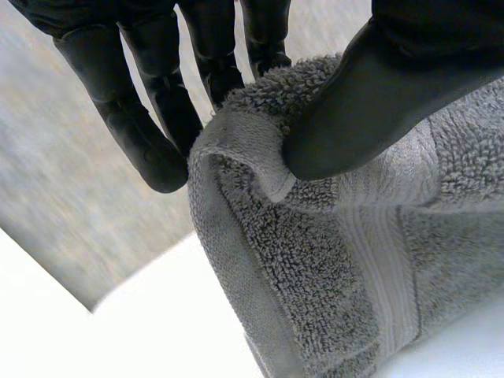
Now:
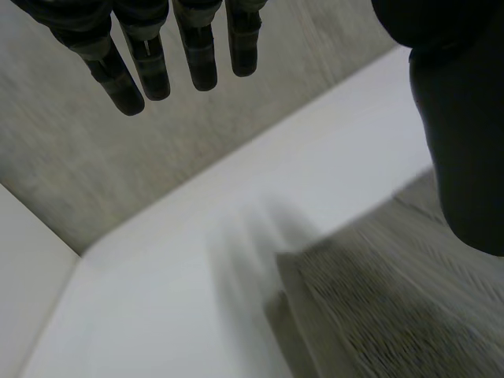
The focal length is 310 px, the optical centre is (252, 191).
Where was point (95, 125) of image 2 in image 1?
[107, 203]
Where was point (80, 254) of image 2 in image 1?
[91, 310]
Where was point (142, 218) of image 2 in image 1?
[144, 276]
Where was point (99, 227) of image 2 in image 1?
[106, 285]
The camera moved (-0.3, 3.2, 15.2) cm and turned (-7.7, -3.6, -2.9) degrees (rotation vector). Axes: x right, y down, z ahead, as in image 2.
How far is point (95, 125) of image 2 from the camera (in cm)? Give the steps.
In image 1: (107, 203)
Lens distortion: small
Without the rotation = (107, 203) rotated by (7.7, 3.6, 2.9) degrees = (130, 155)
Shift in x = 130 − 95 = 35 px
Pixels from centre = 130 − 252 = -122 px
Depth = (focal length × move right − pixels from centre × move ahead) / shift = (310 × (-0.3) − (-122) × 15.2) / 35 = (-93 − (-1854.4)) / 35 = 1761.4 / 35 = 50.3 cm
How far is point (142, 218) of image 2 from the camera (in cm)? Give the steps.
In image 1: (144, 276)
Lens distortion: small
Without the rotation = (144, 276) rotated by (7.7, 3.6, 2.9) degrees = (165, 227)
Shift in x = 165 − 142 = 23 px
Pixels from centre = 165 − 252 = -87 px
Depth = (focal length × move right − pixels from centre × move ahead) / shift = (310 × (-0.3) − (-87) × 15.2) / 23 = (-93 − (-1322.4)) / 23 = 1229.4 / 23 = 53.5 cm
